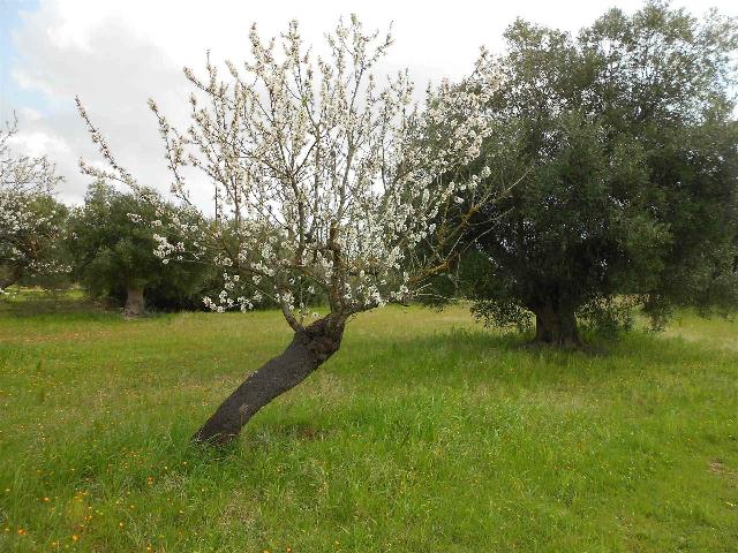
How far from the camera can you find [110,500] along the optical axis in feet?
19.7

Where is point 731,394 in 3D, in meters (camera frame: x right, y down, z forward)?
(8.12, 2.65, 12.09)

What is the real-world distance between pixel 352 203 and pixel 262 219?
126 cm

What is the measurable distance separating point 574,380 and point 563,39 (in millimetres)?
10448

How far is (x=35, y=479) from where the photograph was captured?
249 inches

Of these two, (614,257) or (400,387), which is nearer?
(400,387)

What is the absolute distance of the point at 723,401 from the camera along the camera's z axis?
1151cm

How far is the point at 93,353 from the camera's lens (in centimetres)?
1709

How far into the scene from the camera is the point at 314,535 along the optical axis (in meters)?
5.63

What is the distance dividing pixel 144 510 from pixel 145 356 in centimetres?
1180

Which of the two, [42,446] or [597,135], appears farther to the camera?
[597,135]

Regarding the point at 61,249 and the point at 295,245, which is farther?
the point at 61,249

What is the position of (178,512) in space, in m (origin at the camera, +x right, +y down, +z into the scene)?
(-2.09, 2.58, 5.91)

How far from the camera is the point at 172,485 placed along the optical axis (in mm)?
6355

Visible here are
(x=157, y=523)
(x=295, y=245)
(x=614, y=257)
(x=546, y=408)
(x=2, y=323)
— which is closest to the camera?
(x=157, y=523)

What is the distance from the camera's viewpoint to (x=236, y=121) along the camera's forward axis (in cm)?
709

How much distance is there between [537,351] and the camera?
16.3 metres

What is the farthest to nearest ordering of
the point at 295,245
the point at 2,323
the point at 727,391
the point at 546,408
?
the point at 2,323 > the point at 727,391 > the point at 546,408 > the point at 295,245

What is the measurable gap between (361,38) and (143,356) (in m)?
13.0

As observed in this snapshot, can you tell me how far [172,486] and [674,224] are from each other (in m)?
13.4

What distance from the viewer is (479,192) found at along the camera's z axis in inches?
560

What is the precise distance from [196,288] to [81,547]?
29632 mm

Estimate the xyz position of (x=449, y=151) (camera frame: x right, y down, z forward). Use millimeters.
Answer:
(1176, -1836, 7922)
